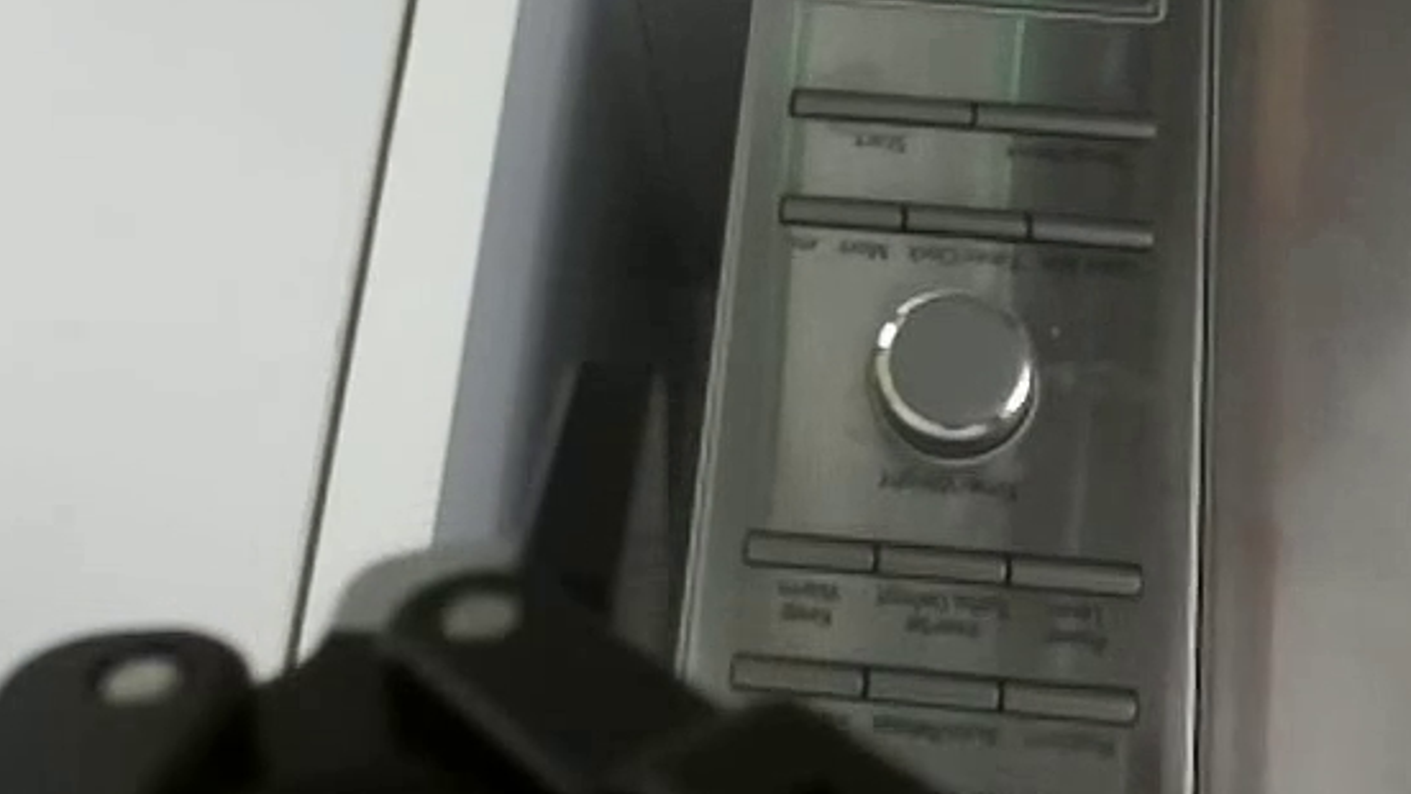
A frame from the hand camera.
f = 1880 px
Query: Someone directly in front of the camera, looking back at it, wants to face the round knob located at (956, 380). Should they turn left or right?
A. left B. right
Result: A
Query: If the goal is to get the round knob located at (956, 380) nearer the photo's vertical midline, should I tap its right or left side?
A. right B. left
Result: A
